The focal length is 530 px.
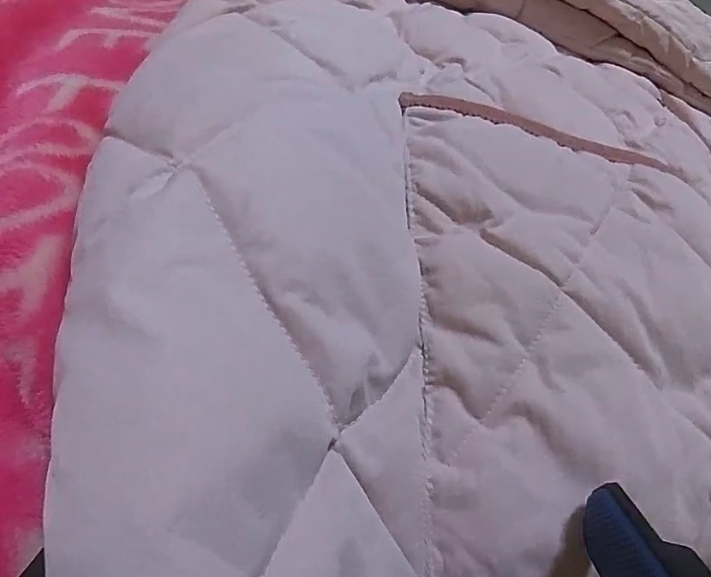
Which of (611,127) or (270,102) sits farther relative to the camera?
(611,127)

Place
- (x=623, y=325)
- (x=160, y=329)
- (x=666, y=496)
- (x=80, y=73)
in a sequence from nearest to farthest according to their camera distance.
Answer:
(x=160, y=329)
(x=666, y=496)
(x=623, y=325)
(x=80, y=73)

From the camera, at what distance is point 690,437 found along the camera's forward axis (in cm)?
12.4

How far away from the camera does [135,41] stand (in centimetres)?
21.4

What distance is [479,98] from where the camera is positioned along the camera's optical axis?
192mm

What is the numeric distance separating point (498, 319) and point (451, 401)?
25mm

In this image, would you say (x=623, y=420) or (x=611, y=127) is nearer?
(x=623, y=420)

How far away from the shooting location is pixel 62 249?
0.438 ft

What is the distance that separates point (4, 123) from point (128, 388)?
0.475 feet

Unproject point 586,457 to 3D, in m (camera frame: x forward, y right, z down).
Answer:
(0.113, 0.055, 0.039)

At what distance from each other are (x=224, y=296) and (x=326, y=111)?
0.251 ft

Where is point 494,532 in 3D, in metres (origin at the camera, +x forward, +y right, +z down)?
(0.103, 0.030, 0.053)

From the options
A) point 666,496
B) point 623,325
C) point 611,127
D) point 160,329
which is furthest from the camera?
point 611,127

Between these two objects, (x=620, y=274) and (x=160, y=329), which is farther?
(x=620, y=274)

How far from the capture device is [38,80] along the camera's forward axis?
0.580 feet

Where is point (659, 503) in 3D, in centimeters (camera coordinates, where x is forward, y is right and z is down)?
(11.2, 7.9, 5.4)

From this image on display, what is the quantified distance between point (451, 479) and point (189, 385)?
2.39 inches

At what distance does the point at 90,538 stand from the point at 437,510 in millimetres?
71

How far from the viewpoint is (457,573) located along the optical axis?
0.099 m

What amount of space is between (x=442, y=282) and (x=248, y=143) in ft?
0.193

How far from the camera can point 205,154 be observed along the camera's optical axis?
0.389 ft

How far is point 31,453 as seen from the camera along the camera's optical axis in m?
0.096

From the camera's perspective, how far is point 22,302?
0.398 feet
